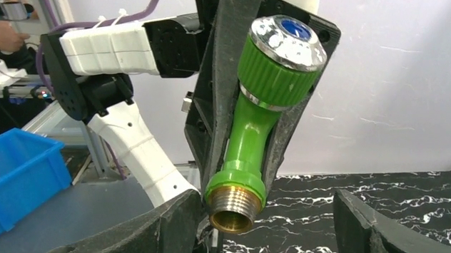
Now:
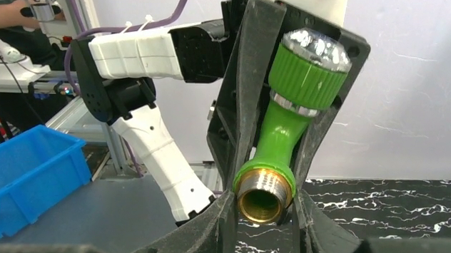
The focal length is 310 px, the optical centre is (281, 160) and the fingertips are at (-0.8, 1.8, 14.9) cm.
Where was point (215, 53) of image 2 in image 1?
[190, 46]
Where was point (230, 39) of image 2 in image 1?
[205, 31]
